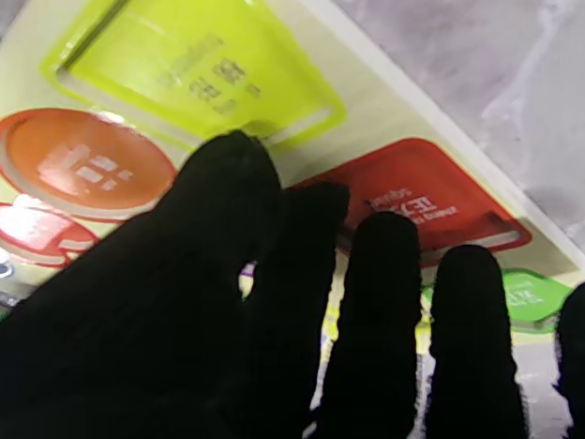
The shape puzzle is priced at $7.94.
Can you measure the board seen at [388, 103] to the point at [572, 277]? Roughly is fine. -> about 0.08 metres
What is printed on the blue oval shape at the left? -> The oval at the left is orange, not blue, and it has pale Chinese characters on it.
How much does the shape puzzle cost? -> $7.94
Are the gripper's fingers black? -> Yes, the fingers reaching into the view are black.
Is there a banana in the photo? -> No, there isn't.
